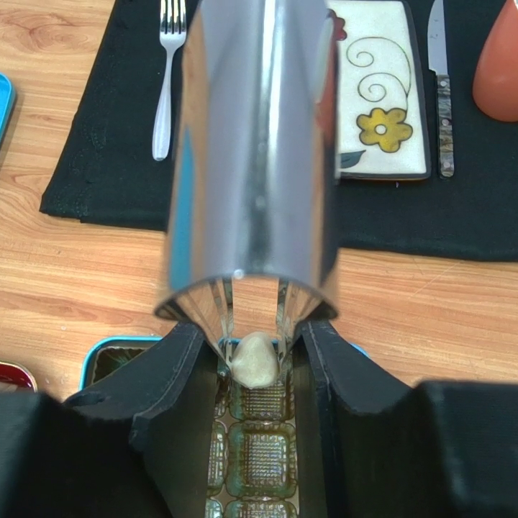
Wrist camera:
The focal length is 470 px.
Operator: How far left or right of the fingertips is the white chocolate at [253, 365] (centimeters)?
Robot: right 0.1
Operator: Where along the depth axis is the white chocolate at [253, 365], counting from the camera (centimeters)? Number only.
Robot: 12.6
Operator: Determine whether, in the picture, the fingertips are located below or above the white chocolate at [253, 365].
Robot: above
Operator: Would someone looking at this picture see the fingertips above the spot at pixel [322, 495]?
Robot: yes
